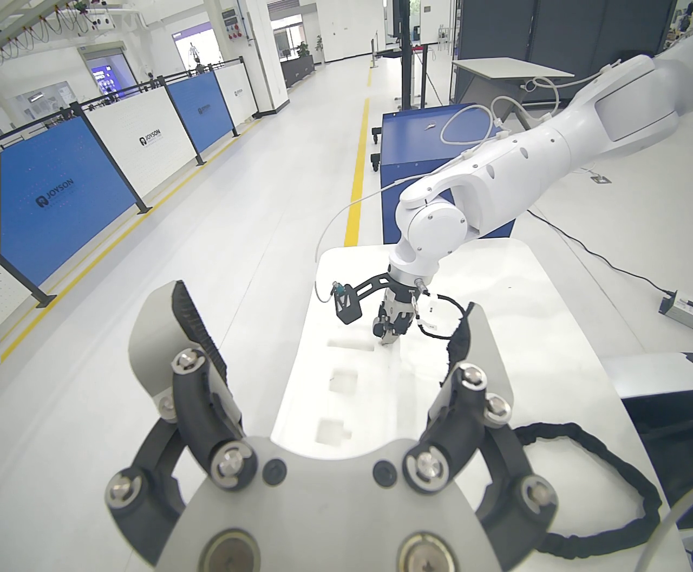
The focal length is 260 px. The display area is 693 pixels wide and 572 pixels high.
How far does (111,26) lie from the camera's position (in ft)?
13.672

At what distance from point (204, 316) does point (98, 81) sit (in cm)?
591.5

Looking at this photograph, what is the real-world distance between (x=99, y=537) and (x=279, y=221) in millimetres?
2139

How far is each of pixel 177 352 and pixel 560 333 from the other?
2.216 ft

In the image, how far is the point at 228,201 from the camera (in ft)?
9.084

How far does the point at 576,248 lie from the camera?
58.81 inches

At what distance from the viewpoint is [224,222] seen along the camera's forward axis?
96.23 inches

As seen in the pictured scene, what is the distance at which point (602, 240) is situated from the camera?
149.7cm

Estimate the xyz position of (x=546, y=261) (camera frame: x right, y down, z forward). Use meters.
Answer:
(1.259, -0.171, 1.469)

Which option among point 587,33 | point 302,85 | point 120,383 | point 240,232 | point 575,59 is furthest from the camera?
point 302,85

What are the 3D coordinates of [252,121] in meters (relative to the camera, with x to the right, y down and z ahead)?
(-1.716, -3.667, 5.469)

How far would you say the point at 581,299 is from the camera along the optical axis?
1256 mm

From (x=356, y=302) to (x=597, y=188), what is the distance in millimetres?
2627

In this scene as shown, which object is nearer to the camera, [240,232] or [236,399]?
[236,399]

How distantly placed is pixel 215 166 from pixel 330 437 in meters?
4.263

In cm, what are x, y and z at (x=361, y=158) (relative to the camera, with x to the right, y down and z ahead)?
(34.9, -151.8, 294.3)

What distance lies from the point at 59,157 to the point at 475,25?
4.664m

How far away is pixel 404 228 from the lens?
368mm

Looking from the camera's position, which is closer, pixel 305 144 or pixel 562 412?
pixel 562 412

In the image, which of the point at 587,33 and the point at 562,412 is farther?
the point at 587,33

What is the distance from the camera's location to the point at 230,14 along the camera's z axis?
428.4 cm

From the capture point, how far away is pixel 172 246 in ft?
7.577

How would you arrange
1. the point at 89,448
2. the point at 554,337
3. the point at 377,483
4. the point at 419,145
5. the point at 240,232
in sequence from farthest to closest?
1. the point at 240,232
2. the point at 89,448
3. the point at 419,145
4. the point at 554,337
5. the point at 377,483
